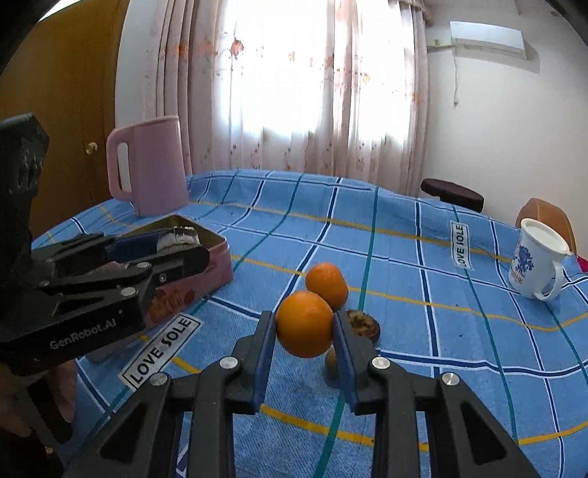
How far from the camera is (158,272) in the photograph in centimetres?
10.7

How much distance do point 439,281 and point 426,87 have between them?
2397mm

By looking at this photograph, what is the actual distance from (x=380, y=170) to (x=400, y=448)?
2.137 m

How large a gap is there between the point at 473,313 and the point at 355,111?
1583 mm

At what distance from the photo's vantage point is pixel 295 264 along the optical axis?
0.947ft

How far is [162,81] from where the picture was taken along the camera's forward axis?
29.22 inches

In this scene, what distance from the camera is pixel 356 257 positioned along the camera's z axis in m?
0.307

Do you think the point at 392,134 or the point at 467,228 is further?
the point at 392,134

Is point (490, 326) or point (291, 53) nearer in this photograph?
point (490, 326)

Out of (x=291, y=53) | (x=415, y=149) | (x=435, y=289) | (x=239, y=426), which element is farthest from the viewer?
(x=415, y=149)

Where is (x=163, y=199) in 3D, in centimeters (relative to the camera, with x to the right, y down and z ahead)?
(-28.3, -9.1, 45.4)

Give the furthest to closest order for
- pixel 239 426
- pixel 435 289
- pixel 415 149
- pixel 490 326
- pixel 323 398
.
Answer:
pixel 415 149
pixel 435 289
pixel 490 326
pixel 323 398
pixel 239 426

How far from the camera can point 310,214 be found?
41.7 cm

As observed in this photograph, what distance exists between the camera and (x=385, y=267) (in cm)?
28.5

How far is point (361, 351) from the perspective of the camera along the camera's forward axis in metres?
0.080

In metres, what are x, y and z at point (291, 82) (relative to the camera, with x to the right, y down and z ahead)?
(-0.021, -0.895, 1.133)

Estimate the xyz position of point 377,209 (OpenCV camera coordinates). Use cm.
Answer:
(14.1, -5.2, 38.5)

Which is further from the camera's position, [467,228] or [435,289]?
[467,228]

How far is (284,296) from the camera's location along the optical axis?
238 mm

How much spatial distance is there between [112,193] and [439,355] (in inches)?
23.64

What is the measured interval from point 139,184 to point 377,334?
1.684 feet

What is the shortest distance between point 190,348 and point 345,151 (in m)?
1.553

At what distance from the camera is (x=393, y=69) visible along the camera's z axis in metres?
1.489
